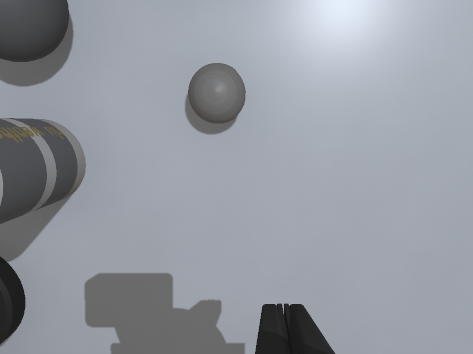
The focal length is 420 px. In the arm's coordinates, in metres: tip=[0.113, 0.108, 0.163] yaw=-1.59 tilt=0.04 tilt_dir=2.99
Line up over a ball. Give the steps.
Ball: at (217, 93)
Where the gripper would land: (268, 212)
Gap right in the picture: about -0.034 m
Gap up in the picture: about 0.086 m
Picture right, in the arm's axes = (cos(yaw), sin(yaw)) = (cos(-1.59), sin(-1.59)) = (-0.019, -1.000)
Picture up, in the arm's axes = (-sin(yaw), cos(yaw)) = (1.000, -0.019)
Move = gap right * picture right + gap up * picture up = -0.034 * (-0.019, -1.000) + 0.086 * (1.000, -0.019) = (0.087, 0.032) m
New position = tip + move = (0.113, 0.108) + (0.087, 0.032) = (0.200, 0.140) m
Length of the move = sqrt(0.087^2 + 0.032^2) = 0.093 m
Lined up to begin with (within 0.02 m)? 0.093 >= 0.02, so no
